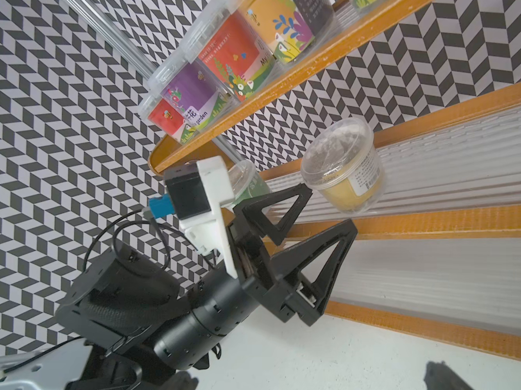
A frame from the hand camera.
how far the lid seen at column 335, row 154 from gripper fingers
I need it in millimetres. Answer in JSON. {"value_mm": 195}
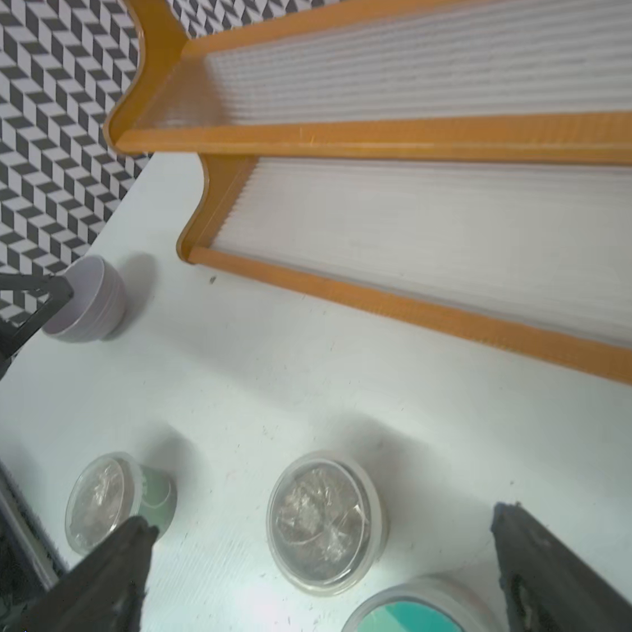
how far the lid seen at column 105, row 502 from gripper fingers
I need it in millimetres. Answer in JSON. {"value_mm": 308}
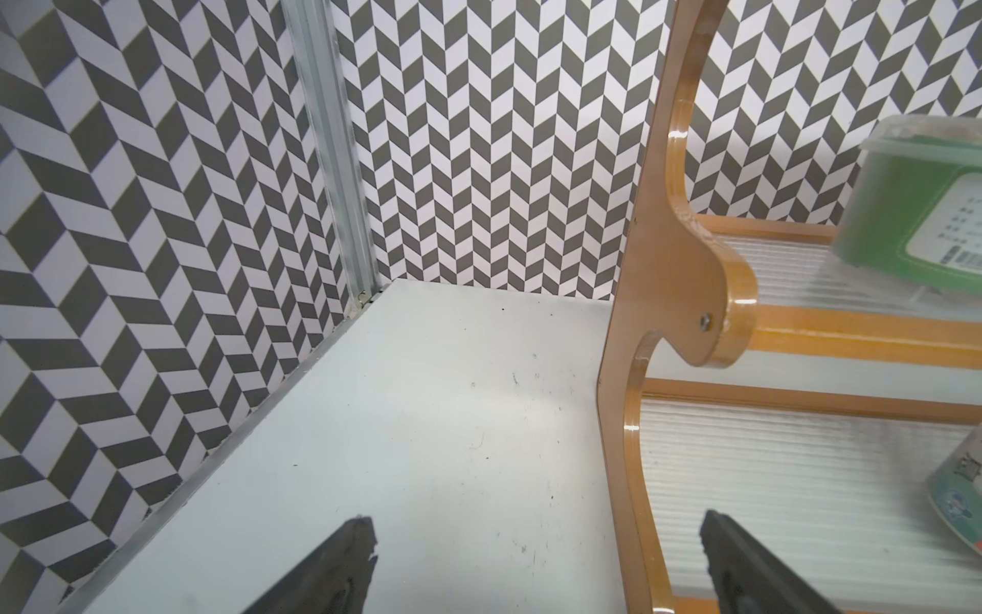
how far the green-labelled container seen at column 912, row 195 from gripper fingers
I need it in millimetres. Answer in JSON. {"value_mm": 202}
